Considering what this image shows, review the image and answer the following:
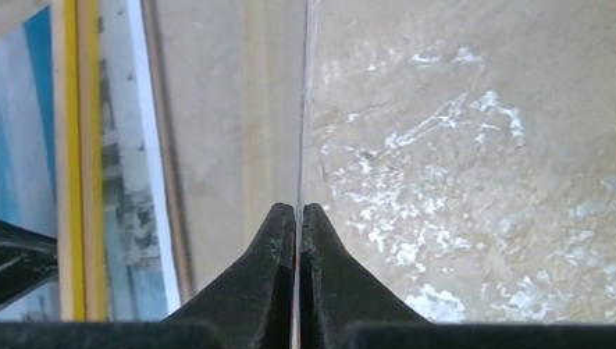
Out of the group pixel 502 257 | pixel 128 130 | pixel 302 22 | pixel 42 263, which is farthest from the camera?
pixel 42 263

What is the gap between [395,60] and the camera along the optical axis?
0.232 m

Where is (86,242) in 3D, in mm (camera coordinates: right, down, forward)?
(-133, 41, 362)

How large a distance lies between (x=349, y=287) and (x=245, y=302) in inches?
0.66

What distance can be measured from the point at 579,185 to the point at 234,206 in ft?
0.533

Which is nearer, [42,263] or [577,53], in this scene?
[577,53]

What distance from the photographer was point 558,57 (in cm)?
19.2

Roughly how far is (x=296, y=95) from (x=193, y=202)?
0.297ft

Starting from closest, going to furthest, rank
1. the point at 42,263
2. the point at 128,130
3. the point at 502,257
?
the point at 502,257, the point at 128,130, the point at 42,263

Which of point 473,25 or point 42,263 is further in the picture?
point 42,263

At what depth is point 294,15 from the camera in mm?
265

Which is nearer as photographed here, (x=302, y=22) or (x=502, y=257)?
(x=502, y=257)

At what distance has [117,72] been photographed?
0.350 metres

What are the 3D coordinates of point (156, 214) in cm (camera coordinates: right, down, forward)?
(-8.4, 2.2, 33.3)

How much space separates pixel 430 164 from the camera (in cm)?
22.5

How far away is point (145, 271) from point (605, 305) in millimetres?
242

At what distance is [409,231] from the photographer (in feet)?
0.766

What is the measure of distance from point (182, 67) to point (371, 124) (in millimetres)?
124

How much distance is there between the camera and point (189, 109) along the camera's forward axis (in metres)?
0.316

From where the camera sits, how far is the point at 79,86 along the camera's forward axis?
358mm

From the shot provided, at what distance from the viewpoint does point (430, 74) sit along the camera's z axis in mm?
222

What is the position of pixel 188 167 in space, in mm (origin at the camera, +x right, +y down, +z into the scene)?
(-63, -4, 318)

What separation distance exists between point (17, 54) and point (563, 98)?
15.31 inches
